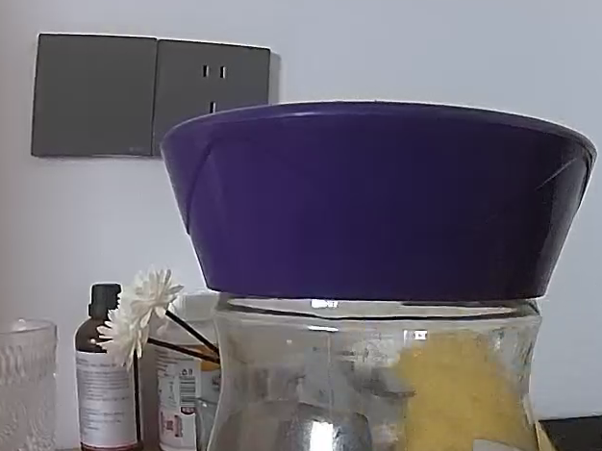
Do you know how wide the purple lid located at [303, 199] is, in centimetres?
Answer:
3.3 cm
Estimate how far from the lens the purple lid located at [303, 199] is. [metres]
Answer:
0.118 m
